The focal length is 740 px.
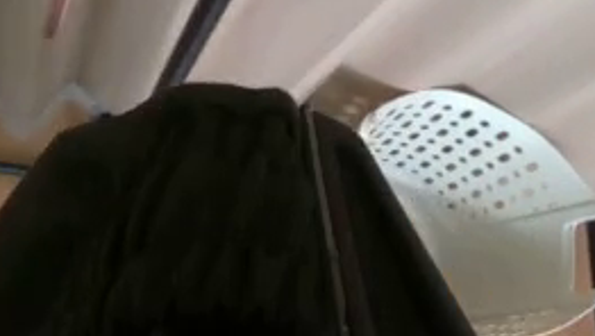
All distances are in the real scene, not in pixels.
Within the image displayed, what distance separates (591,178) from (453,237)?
0.27m

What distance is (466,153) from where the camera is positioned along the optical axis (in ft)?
4.23

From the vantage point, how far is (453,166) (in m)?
1.33

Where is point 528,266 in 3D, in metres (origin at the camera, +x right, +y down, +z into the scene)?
(0.377, 0.163, 1.244)

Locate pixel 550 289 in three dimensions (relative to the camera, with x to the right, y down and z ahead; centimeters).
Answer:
(39.2, 19.0, 118.0)

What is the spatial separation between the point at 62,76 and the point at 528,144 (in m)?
0.75

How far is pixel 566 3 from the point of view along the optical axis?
86.8cm

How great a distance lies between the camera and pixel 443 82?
1.12 meters

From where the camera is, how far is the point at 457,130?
125.3cm

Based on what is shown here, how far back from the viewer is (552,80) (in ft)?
3.53

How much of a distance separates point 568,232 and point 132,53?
2.422 feet

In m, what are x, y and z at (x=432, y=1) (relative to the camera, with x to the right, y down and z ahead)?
(0.164, -0.205, 0.914)

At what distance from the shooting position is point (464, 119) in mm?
1218

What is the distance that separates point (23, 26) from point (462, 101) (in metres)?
0.67

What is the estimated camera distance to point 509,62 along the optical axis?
1.04m

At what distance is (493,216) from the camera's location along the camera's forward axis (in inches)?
52.40
